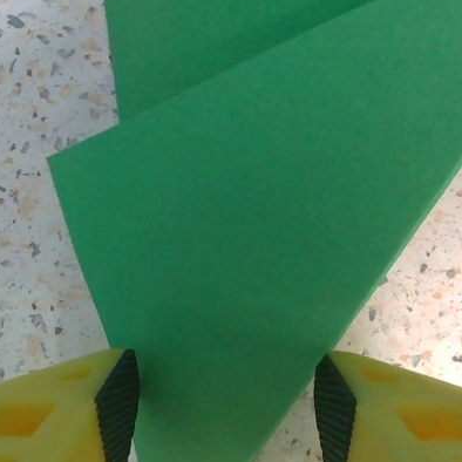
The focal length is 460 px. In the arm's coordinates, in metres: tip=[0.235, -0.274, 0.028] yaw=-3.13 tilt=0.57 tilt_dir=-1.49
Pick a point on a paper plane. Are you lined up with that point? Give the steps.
Paper plane: pixel (278, 194)
Where the gripper would land: (226, 364)
Offset right in the image ≈ 0.010 m
Offset up in the image ≈ 0.037 m
Image right, in the arm's axes = (cos(yaw), sin(yaw)) = (cos(-3.13), sin(-3.13)) = (-1.000, -0.012)
Image up, in the arm's axes = (-sin(yaw), cos(yaw)) = (0.012, -1.000)
Move = offset right · image right + offset up · image up = 0.010 · (-1.000, -0.012) + 0.037 · (0.012, -1.000) = (-0.010, -0.037) m
Goal = tip + move = (0.235, -0.274) + (-0.010, -0.037) = (0.225, -0.311) m
Distance to move = √((-0.010)² + (-0.037)²) = 0.038 m
Lined up (within 0.02 m)? 0.038 ≥ 0.02, so no
